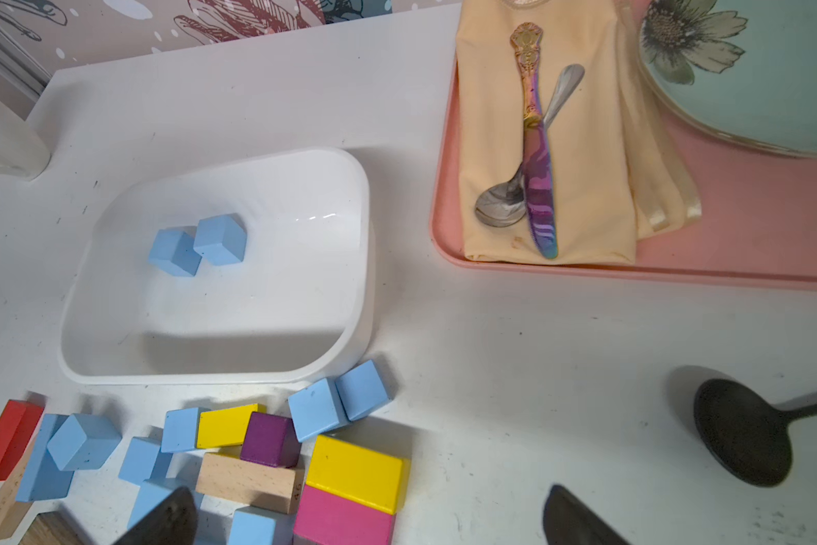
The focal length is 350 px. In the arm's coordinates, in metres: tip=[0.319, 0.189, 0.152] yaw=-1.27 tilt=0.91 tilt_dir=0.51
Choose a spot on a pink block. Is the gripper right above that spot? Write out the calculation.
Pink block: at (343, 525)
Going straight down, the gripper lands at: (428, 487)
Error right in the image ≈ -0.050 m
Error up in the image ≈ -0.019 m
Image right, in the arm's axes = (cos(yaw), sin(yaw)) = (cos(-1.27), sin(-1.27)) = (0.296, -0.955)
Image up, in the arm's axes = (-sin(yaw), cos(yaw)) = (0.955, 0.296)
Move = error right × image right + error up × image up = -0.050 × (0.296, -0.955) + (-0.019) × (0.955, 0.296) = (-0.033, 0.042) m
New position = tip + move = (0.319, 0.189) + (-0.033, 0.042) = (0.286, 0.231) m
Distance to move = √((-0.033)² + 0.042²) = 0.053 m
Lined up (within 0.02 m)? 0.053 ≥ 0.02, so no
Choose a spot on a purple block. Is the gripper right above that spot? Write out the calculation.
Purple block: at (271, 445)
Going straight down, the gripper lands at: (428, 487)
Error right in the image ≈ -0.097 m
Error up in the image ≈ 0.023 m
Image right, in the arm's axes = (cos(yaw), sin(yaw)) = (cos(-1.27), sin(-1.27)) = (0.296, -0.955)
Image up, in the arm's axes = (-sin(yaw), cos(yaw)) = (0.955, 0.296)
Move = error right × image right + error up × image up = -0.097 × (0.296, -0.955) + 0.023 × (0.955, 0.296) = (-0.007, 0.099) m
New position = tip + move = (0.319, 0.189) + (-0.007, 0.099) = (0.312, 0.288) m
Distance to move = √((-0.007)² + 0.099²) = 0.099 m
Lined up (within 0.02 m)? 0.099 ≥ 0.02, so no
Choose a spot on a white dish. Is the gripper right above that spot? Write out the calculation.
White dish: at (271, 318)
Going straight down, the gripper lands at: (428, 487)
Error right in the image ≈ -0.123 m
Error up in the image ≈ 0.118 m
Image right, in the arm's axes = (cos(yaw), sin(yaw)) = (cos(-1.27), sin(-1.27)) = (0.296, -0.955)
Image up, in the arm's axes = (-sin(yaw), cos(yaw)) = (0.955, 0.296)
Move = error right × image right + error up × image up = -0.123 × (0.296, -0.955) + 0.118 × (0.955, 0.296) = (0.076, 0.152) m
New position = tip + move = (0.319, 0.189) + (0.076, 0.152) = (0.395, 0.341) m
Distance to move = √(0.076² + 0.152²) = 0.170 m
Lined up (within 0.02 m)? 0.170 ≥ 0.02, so no
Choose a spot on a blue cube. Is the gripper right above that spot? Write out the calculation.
Blue cube: at (174, 256)
Going straight down, the gripper lands at: (428, 487)
Error right in the image ≈ -0.210 m
Error up in the image ≈ 0.171 m
Image right, in the arm's axes = (cos(yaw), sin(yaw)) = (cos(-1.27), sin(-1.27)) = (0.296, -0.955)
Image up, in the arm's axes = (-sin(yaw), cos(yaw)) = (0.955, 0.296)
Move = error right × image right + error up × image up = -0.210 × (0.296, -0.955) + 0.171 × (0.955, 0.296) = (0.101, 0.251) m
New position = tip + move = (0.319, 0.189) + (0.101, 0.251) = (0.420, 0.440) m
Distance to move = √(0.101² + 0.251²) = 0.271 m
Lined up (within 0.02 m)? 0.271 ≥ 0.02, so no
